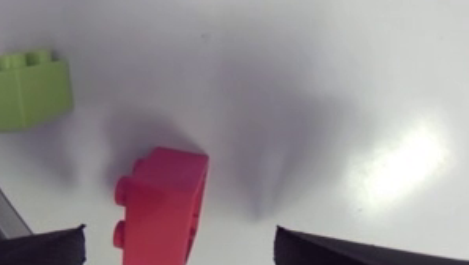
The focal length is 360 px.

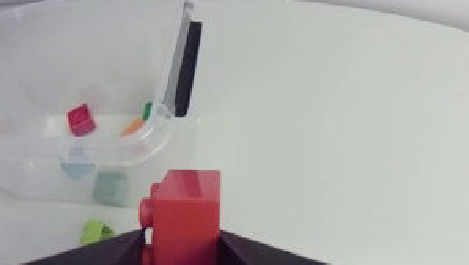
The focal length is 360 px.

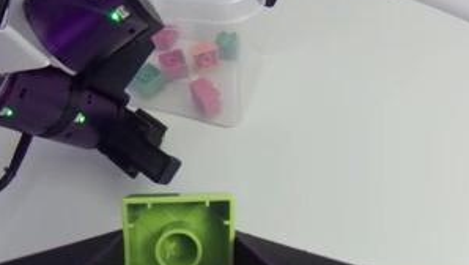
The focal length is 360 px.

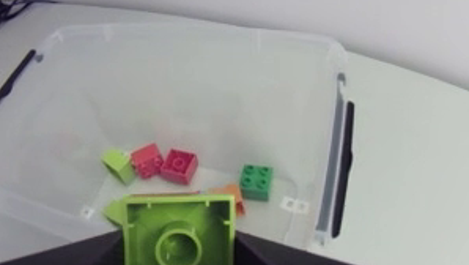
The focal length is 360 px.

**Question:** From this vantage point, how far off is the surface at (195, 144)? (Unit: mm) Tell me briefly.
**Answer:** Depth: 378mm.

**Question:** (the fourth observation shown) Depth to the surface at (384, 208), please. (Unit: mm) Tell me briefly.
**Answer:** That's 356mm.

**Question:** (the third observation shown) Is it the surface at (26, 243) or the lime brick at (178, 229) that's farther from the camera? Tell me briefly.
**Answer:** That's the surface at (26, 243).

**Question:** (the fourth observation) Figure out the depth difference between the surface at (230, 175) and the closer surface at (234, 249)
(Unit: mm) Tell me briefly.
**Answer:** I'd say 301mm.

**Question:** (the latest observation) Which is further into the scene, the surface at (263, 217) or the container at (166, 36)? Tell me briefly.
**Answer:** It's the surface at (263, 217).

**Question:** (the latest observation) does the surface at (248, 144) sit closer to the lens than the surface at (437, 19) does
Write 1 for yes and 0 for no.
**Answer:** 1

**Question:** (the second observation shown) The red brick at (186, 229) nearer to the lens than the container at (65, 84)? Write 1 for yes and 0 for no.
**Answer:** 1

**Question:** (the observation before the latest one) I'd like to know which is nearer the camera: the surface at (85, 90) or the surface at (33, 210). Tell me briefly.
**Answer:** Looks like the surface at (85, 90).

